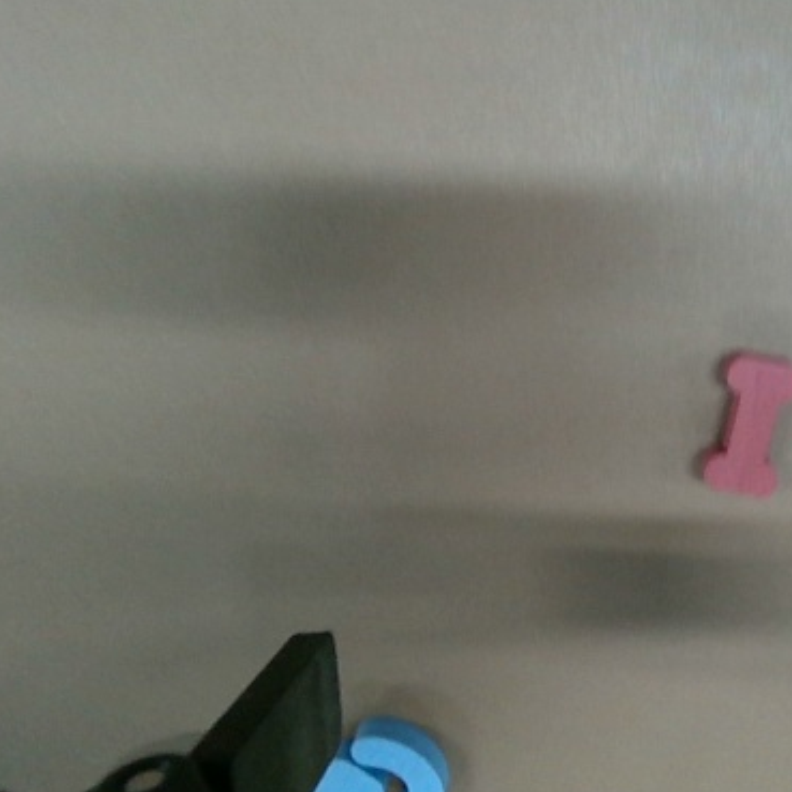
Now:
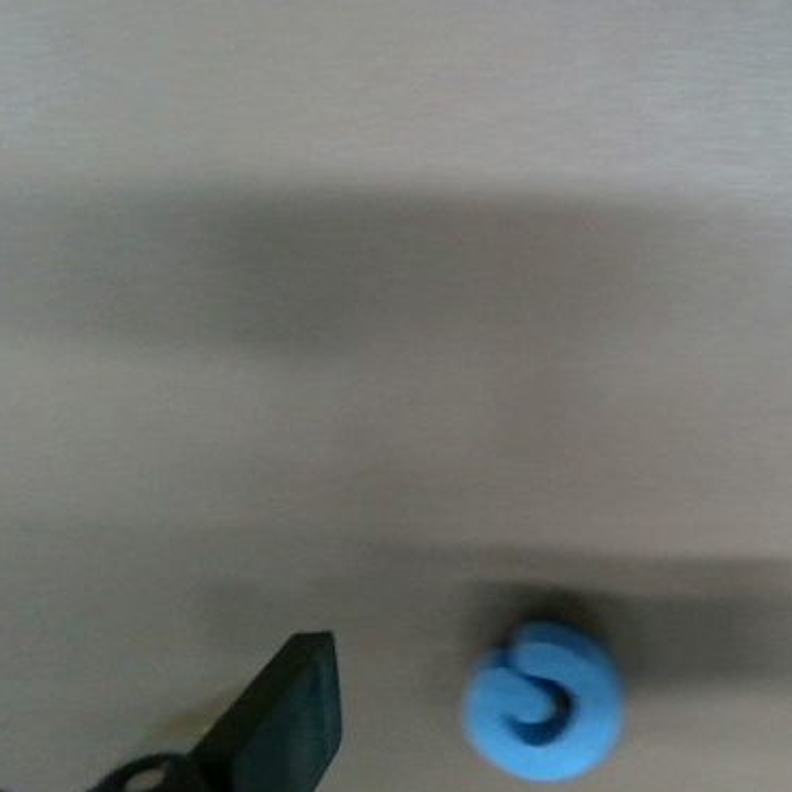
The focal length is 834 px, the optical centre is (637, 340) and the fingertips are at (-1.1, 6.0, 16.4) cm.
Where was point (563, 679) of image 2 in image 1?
[395, 768]
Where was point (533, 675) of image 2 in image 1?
[369, 765]
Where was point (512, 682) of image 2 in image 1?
[352, 771]
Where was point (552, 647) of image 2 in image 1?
[386, 741]
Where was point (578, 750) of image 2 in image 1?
out of view
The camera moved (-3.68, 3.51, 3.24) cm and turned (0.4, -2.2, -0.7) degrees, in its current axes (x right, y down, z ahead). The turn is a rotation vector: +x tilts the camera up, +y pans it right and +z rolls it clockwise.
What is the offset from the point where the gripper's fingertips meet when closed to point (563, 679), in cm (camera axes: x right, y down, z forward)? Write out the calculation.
Same point in image 1: (395, 768)
Lens distortion: small
Corrected for the turn = (395, 768) rotated by (-0.4, 2.2, 0.7) degrees = (423, 768)
Disparity in x = 423 − 563 = -140 px
Pixels from centre = 423 − 637 = -214 px
Depth = (focal length × move right − pixels from centre × move ahead) / disparity = (834 × (-3.68) − (-214) × 3.24) / (-140) = (-3069.12 − (-693.36)) / (-140) = -2375.76 / (-140) = 17.0 cm
Right of the camera = (x − centre x) × depth / focal length = (563 − 637) × 17.0 / 834 = -1.5 cm
Down from the camera = (y − centre y) × depth / focal length = (679 − 340) × 17.0 / 834 = 6.9 cm
Offset = (right, down, depth) − fingertips = (-1.5, 6.9, 17.0) − (-1.1, 6.0, 16.4) = (-0.4, 0.9, 0.6) cm
Would closing now pinch that exact spot? maybe
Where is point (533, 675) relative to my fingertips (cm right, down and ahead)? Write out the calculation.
Same point in image 1: (369, 765)
Lens distortion: small
Corrected for the turn = (369, 765) rotated by (-0.4, 2.2, 0.7) degrees = (398, 764)
Disparity in x = 398 − 533 = -135 px
Pixels from centre = 398 − 637 = -239 px
Depth = (focal length × move right − pixels from centre × move ahead) / disparity = (834 × (-3.68) − (-239) × 3.24) / (-135) = (-3069.12 − (-774.36)) / (-135) = -2294.76 / (-135) = 17.0 cm
Right of the camera = (x − centre x) × depth / focal length = (533 − 637) × 17.0 / 834 = -2.1 cm
Down from the camera = (y − centre y) × depth / focal length = (675 − 340) × 17.0 / 834 = 6.8 cm
Offset = (right, down, depth) − fingertips = (-2.1, 6.8, 17.0) − (-1.1, 6.0, 16.4) = (-1.0, 0.8, 0.6) cm
Would closing now pinch that exact spot? maybe
